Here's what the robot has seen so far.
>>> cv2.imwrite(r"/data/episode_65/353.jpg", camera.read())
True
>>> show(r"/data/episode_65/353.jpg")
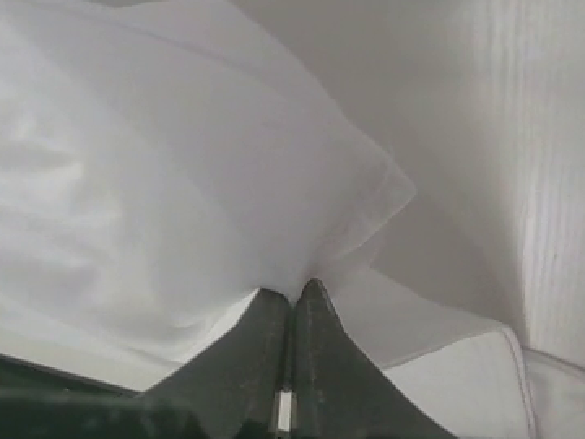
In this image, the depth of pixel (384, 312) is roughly 308 mm.
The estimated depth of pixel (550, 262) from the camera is 255 mm.
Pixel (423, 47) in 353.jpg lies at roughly 210 mm from the camera.
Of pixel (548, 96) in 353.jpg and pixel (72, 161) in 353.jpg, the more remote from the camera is pixel (72, 161) in 353.jpg.
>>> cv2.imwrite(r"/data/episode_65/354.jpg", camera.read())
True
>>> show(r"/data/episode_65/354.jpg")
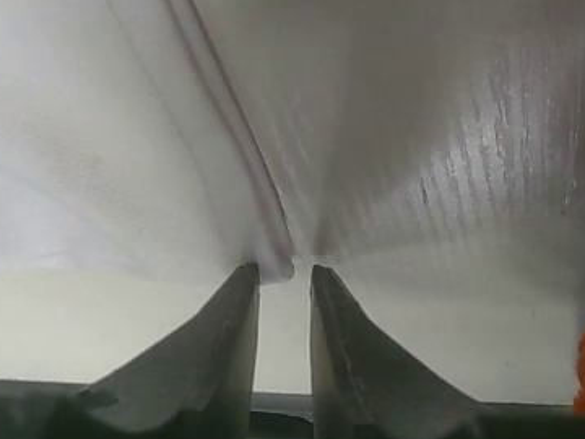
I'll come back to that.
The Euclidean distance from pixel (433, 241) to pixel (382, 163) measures 22 mm.
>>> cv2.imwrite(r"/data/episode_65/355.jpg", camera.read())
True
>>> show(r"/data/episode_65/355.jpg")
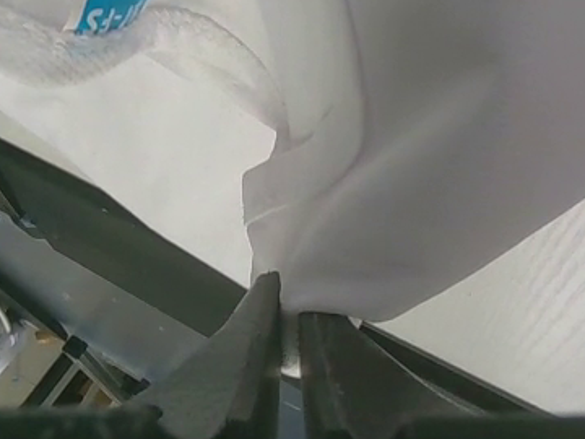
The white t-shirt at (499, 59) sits 121 mm from the camera.
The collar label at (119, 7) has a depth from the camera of 109 mm.
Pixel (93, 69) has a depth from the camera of 115 mm.
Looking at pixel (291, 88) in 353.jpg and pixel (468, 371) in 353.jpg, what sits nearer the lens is pixel (291, 88) in 353.jpg.
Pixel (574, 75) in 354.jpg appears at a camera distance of 95 mm.
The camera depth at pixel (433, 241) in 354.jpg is 129 mm.
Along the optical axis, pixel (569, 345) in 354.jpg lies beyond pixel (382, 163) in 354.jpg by 27 mm.
